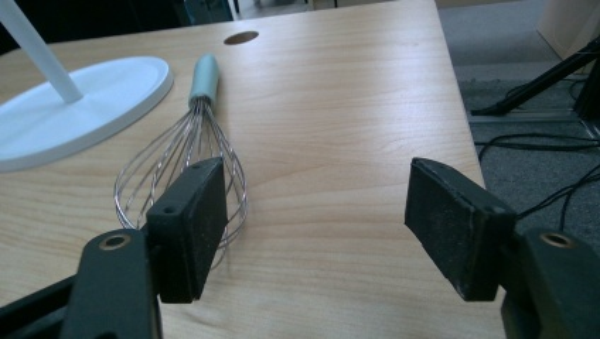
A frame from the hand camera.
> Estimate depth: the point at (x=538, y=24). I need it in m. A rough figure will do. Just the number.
1.71
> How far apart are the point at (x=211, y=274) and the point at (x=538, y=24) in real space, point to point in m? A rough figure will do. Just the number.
2.25
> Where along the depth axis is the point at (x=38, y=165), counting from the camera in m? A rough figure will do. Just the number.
0.26
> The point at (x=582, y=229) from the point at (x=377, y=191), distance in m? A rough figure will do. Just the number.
0.94
